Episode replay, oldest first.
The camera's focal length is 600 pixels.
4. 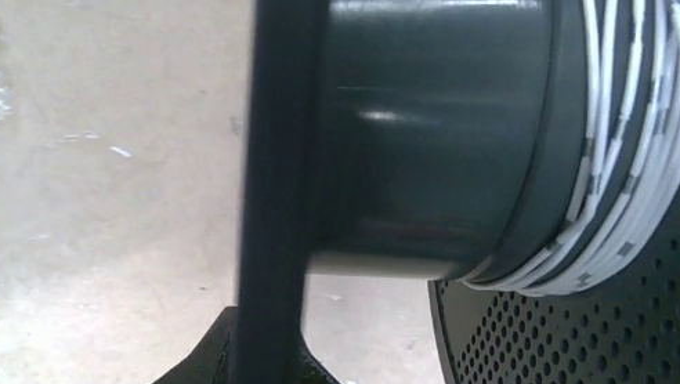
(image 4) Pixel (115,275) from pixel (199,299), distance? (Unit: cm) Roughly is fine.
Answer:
4 cm
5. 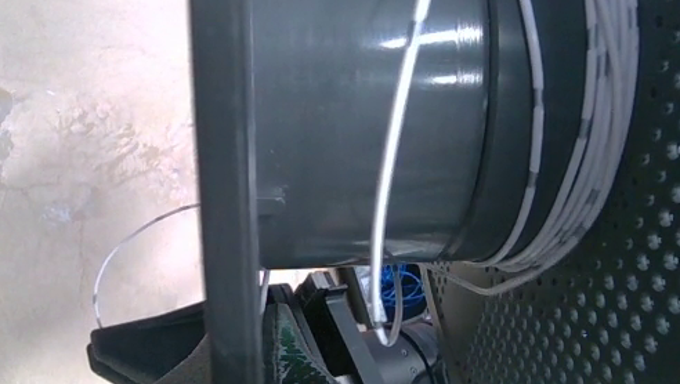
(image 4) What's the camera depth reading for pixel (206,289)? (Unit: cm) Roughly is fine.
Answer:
27 cm
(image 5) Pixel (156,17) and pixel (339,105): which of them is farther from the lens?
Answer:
pixel (156,17)
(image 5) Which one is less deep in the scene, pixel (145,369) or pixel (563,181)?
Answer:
pixel (563,181)
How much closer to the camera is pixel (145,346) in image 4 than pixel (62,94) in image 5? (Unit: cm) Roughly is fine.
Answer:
13 cm
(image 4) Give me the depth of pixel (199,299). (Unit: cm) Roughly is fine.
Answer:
27 cm
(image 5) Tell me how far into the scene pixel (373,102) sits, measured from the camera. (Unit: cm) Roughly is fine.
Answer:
10 cm
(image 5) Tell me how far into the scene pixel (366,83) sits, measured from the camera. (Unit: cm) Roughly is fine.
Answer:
10 cm
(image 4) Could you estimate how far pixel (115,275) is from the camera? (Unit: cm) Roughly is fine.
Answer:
26 cm
